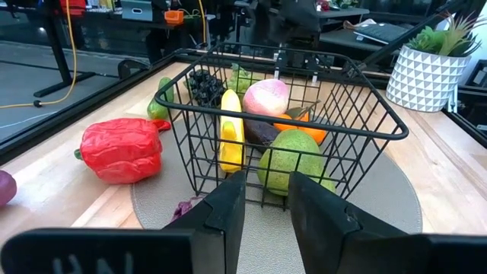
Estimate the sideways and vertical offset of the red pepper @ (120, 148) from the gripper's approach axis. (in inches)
Left 6.0 inches, then down 1.9 inches.
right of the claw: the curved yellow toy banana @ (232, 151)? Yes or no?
No.
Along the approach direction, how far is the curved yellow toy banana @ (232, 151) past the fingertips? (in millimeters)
About 169 millimeters.
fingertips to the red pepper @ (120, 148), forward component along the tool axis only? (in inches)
About 6.3 inches.
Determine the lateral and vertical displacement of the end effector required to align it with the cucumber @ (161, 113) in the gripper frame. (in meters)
Left 0.159 meters, then down 0.049 meters.
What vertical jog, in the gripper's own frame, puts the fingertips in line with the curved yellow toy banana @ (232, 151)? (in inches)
Down 2.2 inches.
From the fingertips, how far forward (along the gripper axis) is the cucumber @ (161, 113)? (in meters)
About 0.323 meters.
